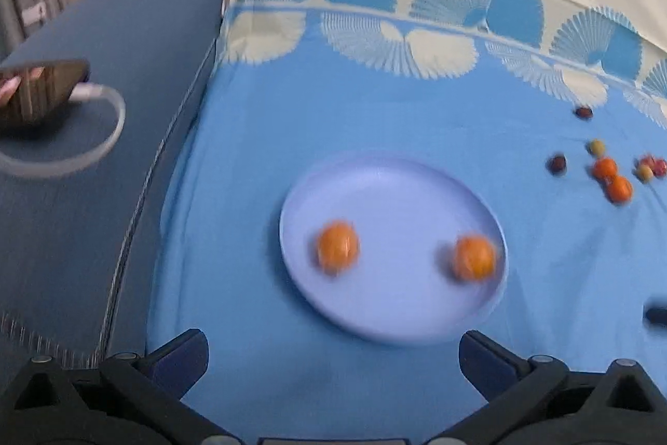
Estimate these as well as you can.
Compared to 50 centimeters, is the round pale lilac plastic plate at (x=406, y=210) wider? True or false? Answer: false
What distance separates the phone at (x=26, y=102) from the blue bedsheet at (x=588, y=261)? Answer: 50.7 centimeters
